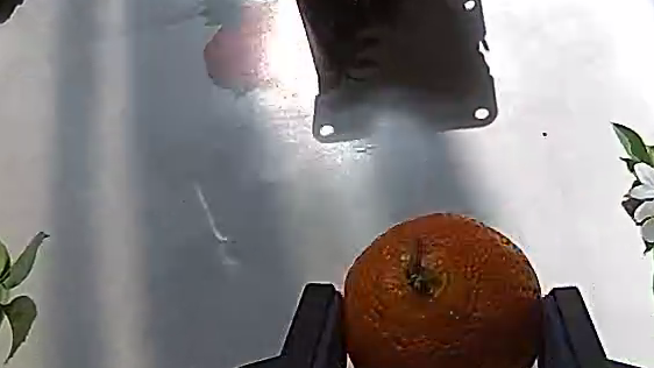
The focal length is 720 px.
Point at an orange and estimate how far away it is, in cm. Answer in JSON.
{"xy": [443, 313], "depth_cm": 10.6}
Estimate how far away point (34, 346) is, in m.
0.190
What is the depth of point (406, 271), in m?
0.109
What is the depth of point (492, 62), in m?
0.236
